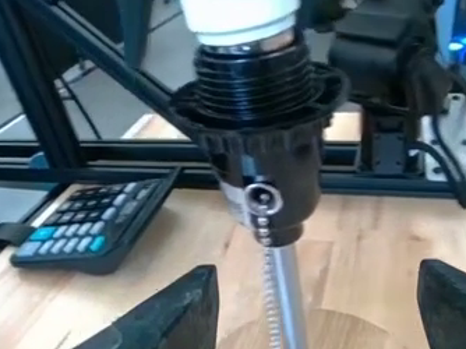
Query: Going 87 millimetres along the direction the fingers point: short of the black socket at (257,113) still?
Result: No.
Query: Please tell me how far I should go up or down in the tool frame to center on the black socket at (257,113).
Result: Up 34 millimetres.
